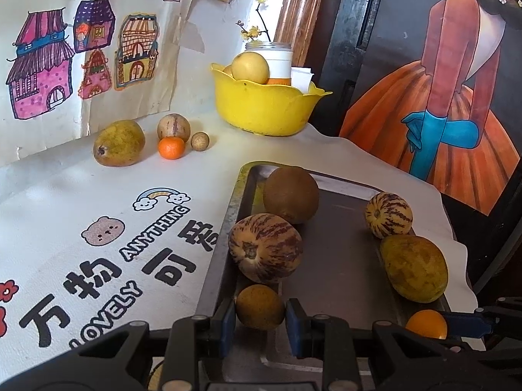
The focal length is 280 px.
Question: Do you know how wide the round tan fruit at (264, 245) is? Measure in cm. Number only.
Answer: 4.8

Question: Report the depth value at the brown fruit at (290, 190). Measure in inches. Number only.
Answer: 10.1

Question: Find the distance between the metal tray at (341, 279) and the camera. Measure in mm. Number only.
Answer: 233

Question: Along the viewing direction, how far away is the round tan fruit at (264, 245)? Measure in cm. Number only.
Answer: 18.8

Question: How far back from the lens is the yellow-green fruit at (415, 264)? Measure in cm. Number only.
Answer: 20.0

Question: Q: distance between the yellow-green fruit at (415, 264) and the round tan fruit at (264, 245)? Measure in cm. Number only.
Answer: 12.2

